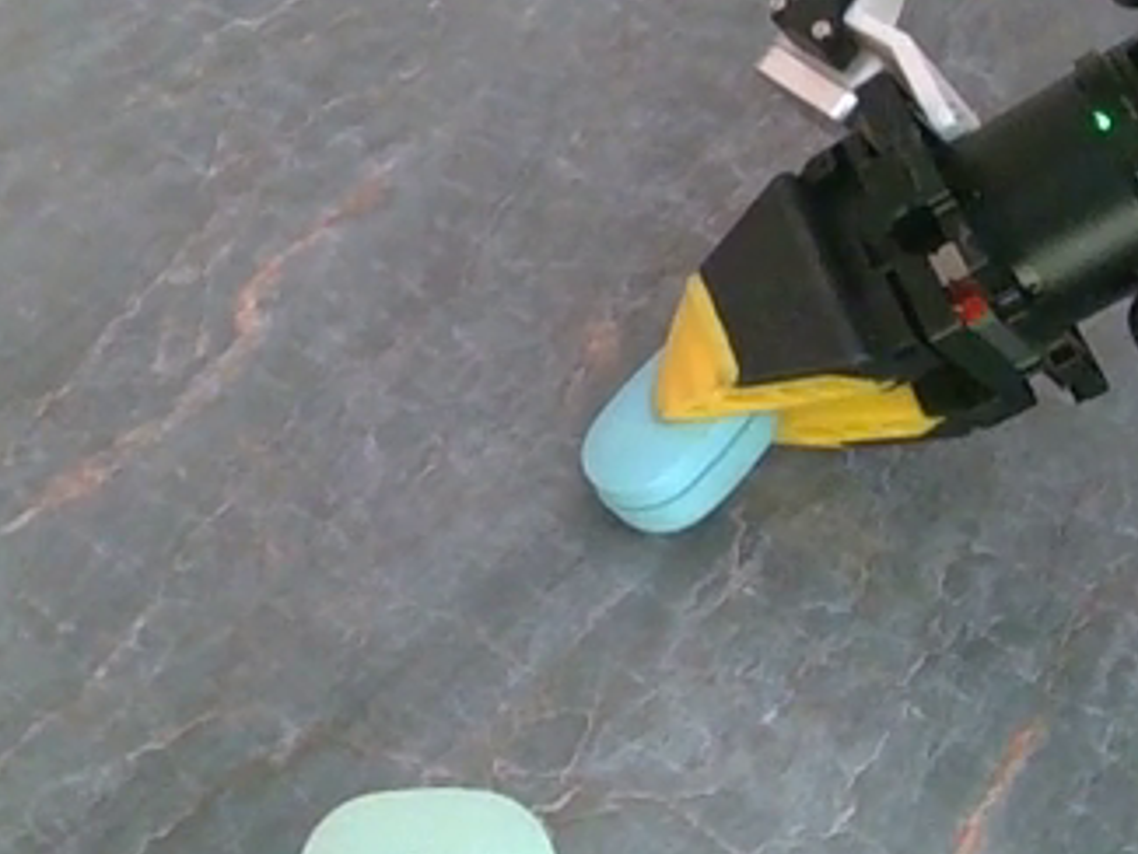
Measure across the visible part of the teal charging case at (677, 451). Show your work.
Real span ≈ 4.3 cm
Opposite edges: (615, 397), (728, 496)
Span in pixels = √((728 - 615)² + (496 - 397)²) = 150 px
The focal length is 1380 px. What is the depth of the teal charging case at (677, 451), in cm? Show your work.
Distance from the camera = focal length · real span / span in pixels = 1380 · 4.3 / 150 = 39.6 cm
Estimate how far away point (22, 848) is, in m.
0.330
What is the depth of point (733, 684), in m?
0.370
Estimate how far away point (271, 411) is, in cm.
41.7
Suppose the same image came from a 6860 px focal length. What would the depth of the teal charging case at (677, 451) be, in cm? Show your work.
Distance from the camera = focal length · real span / span in pixels = 6860 · 4.3 / 150 = 196.7 cm
